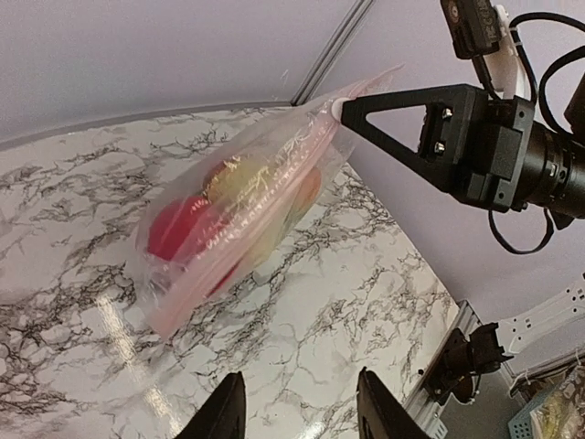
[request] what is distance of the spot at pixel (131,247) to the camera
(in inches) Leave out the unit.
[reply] 15.4
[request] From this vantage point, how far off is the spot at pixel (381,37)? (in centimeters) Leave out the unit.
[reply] 65.7
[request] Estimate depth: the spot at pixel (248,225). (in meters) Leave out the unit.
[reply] 0.167
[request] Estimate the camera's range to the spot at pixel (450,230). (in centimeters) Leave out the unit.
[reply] 69.1
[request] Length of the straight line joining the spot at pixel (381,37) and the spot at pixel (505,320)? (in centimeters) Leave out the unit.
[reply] 68.9
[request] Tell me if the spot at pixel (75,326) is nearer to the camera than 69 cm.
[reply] Yep
